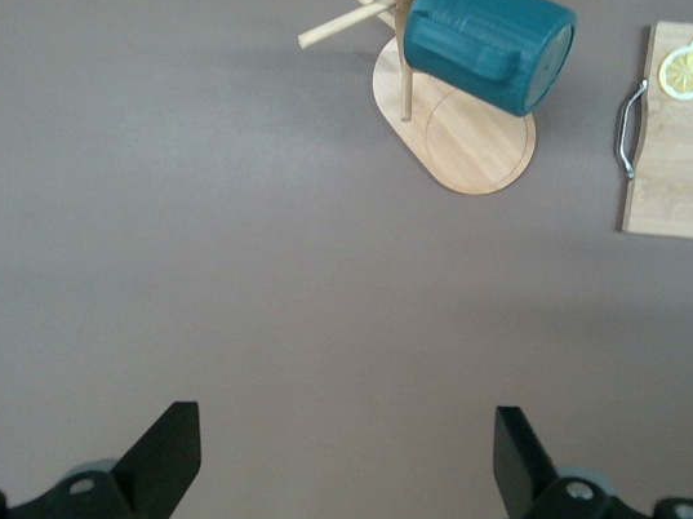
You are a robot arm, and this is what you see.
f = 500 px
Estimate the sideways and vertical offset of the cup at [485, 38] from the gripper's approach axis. Right 7.8cm / up 18.1cm.
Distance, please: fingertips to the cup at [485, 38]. 26.1cm.
